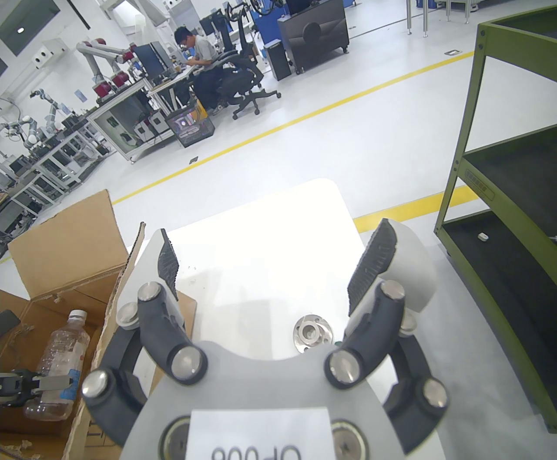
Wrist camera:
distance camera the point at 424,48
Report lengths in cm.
199 cm

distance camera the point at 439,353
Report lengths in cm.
66 cm

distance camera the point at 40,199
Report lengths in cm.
394 cm

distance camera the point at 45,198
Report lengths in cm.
384 cm

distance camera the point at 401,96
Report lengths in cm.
164 cm

